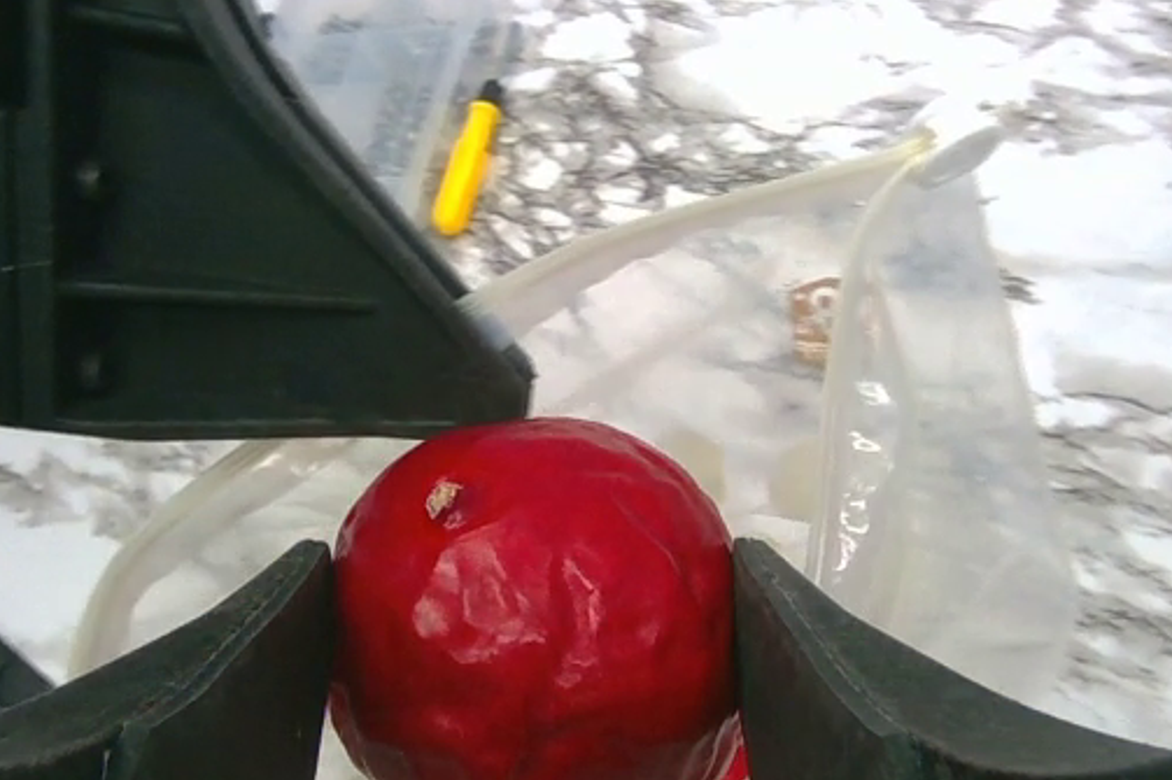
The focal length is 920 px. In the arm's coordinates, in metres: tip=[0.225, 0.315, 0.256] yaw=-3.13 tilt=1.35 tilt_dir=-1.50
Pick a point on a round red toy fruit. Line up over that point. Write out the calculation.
Round red toy fruit: at (525, 580)
Spot straight below the gripper: (539, 566)
Offset right in the image ≈ 0.006 m
Offset up in the image ≈ -0.010 m
Image right, in the arm's axes = (cos(yaw), sin(yaw)) = (cos(-3.13), sin(-3.13)) = (-1.000, -0.012)
Image up, in the arm's axes = (-sin(yaw), cos(yaw)) = (0.012, -1.000)
Move = offset right × image right + offset up × image up = 0.006 × (-1.000, -0.012) + (-0.010) × (0.012, -1.000) = (-0.006, 0.010) m
Goal = tip + move = (0.225, 0.315) + (-0.006, 0.010) = (0.219, 0.325) m
Length of the move = √((-0.006)² + 0.010²) = 0.012 m
Already lined up (within 0.02 m)? 0.012 < 0.02, so yes
